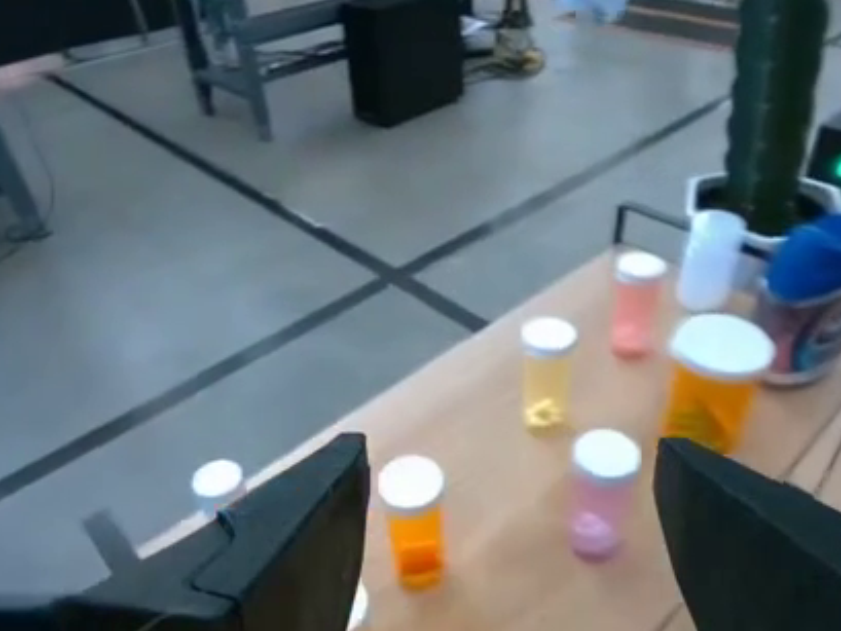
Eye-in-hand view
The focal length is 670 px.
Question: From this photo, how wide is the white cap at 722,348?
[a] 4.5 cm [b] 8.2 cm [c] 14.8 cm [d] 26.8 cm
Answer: a

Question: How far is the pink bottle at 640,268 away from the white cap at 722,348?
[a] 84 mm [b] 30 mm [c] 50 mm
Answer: a

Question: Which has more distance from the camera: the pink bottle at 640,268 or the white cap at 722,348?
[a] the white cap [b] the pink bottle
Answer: b

